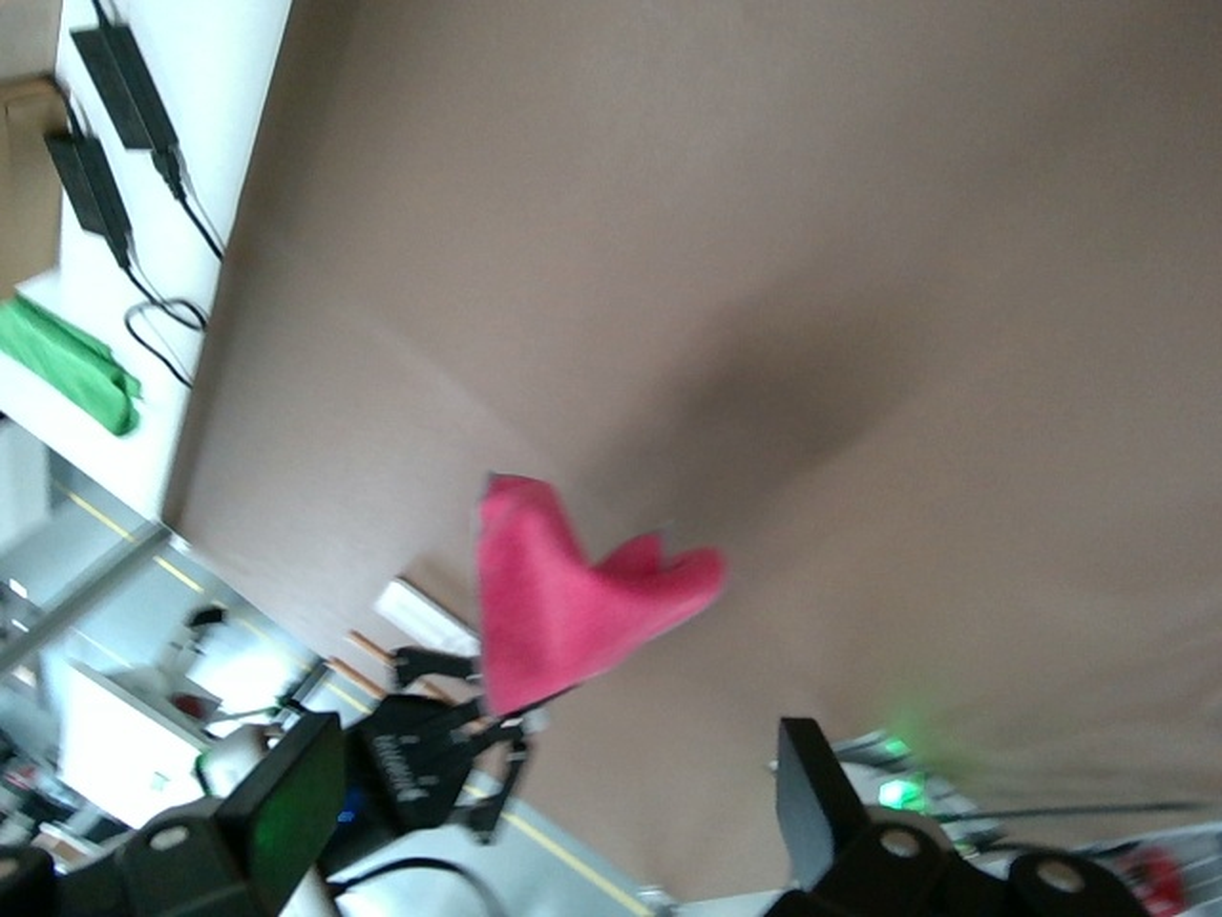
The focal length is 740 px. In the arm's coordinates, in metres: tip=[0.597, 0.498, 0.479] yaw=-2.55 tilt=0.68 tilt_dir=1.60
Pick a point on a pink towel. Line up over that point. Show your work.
Pink towel: at (566, 619)
Where the gripper would land: (863, 151)
Gap right in the image ~ -0.102 m
Gap up in the image ~ -0.224 m
Image right, in the arm's axes = (cos(yaw), sin(yaw)) = (cos(-2.55), sin(-2.55)) = (-0.830, -0.558)
Image up, in the arm's axes = (-sin(yaw), cos(yaw)) = (0.558, -0.830)
Move = gap right * image right + gap up * image up = -0.102 * (-0.830, -0.558) + (-0.224) * (0.558, -0.830) = (-0.040, 0.243) m
New position = tip + move = (0.597, 0.498) + (-0.040, 0.243) = (0.557, 0.741) m
Distance to move = sqrt((-0.040)**2 + 0.243**2) = 0.246 m
Lined up already (within 0.02 m)? 0.246 >= 0.02, so no
